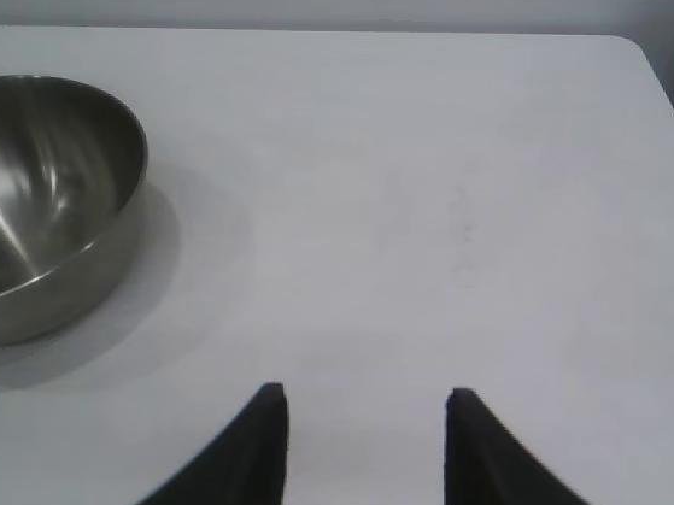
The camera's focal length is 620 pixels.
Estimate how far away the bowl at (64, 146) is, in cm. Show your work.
Real size ≈ 10.5 cm
Edges: (65, 80), (65, 324)
Apparent size = 324 - 80 = 244 px
Distance from the camera = focal length × real size / apparent size = 620 × 10.5 / 244 = 26.7 cm
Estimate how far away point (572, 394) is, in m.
0.24
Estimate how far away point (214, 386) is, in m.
0.24
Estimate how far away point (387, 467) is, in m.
0.22
